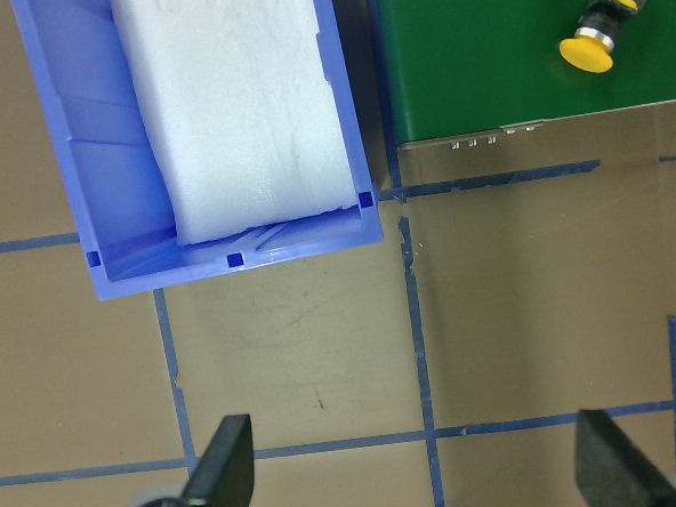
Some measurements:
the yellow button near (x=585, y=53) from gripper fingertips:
12.5 inches
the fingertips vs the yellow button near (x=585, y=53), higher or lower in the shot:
lower
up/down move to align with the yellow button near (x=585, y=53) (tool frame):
6.3 inches up
